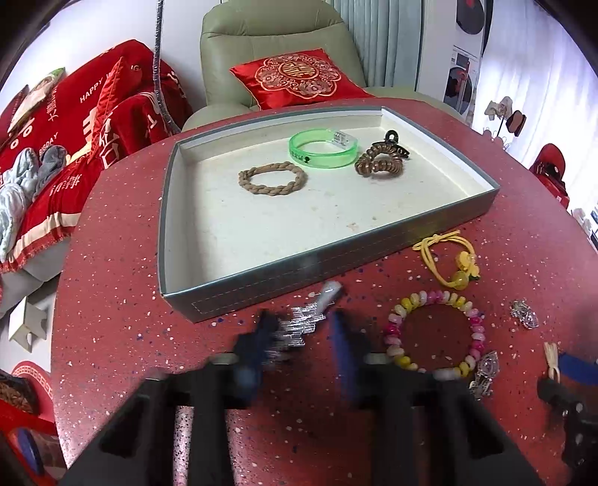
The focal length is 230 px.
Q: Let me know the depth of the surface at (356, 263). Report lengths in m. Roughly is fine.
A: 0.15 m
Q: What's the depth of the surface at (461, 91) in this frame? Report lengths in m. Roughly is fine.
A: 0.94 m
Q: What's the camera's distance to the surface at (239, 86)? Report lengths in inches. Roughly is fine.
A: 29 in
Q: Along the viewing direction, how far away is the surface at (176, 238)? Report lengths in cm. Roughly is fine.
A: 15 cm
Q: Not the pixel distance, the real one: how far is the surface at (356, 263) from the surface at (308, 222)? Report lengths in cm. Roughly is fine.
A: 5 cm
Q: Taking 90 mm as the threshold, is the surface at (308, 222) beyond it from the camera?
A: yes
